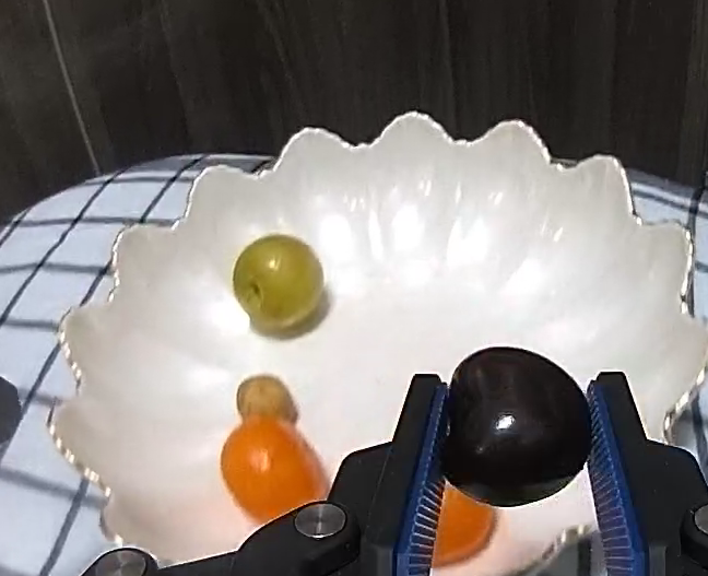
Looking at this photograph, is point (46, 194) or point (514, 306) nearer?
point (514, 306)

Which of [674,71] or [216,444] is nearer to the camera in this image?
[216,444]

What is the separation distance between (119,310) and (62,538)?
0.12 m

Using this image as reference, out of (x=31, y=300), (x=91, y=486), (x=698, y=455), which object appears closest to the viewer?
(x=698, y=455)

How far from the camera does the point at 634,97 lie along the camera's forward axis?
1.817 ft

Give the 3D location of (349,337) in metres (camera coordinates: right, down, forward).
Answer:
(-0.003, 0.025, 0.350)

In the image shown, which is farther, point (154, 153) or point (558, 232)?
point (154, 153)

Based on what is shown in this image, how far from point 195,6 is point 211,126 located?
0.13 m

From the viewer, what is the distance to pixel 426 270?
370 millimetres

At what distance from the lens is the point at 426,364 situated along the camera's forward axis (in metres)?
0.33

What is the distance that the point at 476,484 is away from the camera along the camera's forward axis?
0.343 feet

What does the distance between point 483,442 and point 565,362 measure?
0.22 m

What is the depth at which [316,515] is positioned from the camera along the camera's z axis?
0.08 meters

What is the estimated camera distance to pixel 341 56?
28.60 inches

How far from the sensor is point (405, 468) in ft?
0.28

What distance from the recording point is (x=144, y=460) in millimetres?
282

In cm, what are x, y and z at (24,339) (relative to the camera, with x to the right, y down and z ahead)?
(-21.3, 3.7, 39.4)

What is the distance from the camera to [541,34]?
627 millimetres

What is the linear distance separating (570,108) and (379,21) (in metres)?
0.24

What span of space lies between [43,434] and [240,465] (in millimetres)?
151

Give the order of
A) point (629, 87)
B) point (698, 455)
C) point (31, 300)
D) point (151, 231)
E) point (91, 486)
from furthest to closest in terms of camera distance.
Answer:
1. point (629, 87)
2. point (31, 300)
3. point (151, 231)
4. point (91, 486)
5. point (698, 455)

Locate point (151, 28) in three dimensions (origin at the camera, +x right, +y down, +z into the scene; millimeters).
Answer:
(-209, -242, 607)

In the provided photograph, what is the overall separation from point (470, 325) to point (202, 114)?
455mm
